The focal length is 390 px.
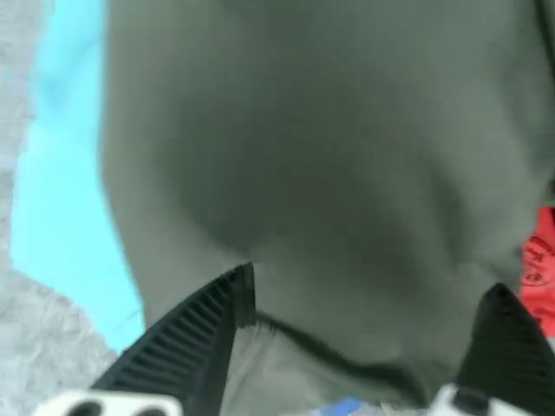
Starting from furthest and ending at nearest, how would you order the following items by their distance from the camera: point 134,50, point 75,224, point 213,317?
point 75,224 → point 134,50 → point 213,317

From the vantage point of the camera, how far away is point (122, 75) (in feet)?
0.532

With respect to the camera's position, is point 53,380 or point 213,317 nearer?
point 213,317

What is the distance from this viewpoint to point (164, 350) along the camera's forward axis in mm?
90

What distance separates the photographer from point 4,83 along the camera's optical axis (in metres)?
0.188

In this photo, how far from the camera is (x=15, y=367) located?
8.50 inches

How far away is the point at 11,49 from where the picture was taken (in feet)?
0.605

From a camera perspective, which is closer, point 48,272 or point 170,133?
point 170,133

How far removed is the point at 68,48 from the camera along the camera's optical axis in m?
0.181

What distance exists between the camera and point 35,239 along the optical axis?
0.201 metres

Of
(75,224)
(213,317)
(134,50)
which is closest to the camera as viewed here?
(213,317)

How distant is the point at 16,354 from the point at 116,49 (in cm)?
17.3

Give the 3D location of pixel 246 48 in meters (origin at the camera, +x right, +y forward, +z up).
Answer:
(-0.012, 0.156, 0.064)

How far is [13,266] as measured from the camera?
205 millimetres

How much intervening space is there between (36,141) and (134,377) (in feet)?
0.507

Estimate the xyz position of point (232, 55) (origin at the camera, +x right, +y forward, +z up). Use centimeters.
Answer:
(-1.8, 15.7, 6.1)

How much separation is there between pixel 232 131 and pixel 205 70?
0.086ft

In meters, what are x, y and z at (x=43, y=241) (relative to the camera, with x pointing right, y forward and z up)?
(-0.119, 0.200, -0.017)

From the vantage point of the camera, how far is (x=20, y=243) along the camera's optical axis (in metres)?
0.202

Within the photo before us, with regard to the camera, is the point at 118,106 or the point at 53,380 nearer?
the point at 118,106

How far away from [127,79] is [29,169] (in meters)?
0.077

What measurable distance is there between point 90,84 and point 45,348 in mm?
142

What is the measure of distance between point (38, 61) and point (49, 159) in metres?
0.046
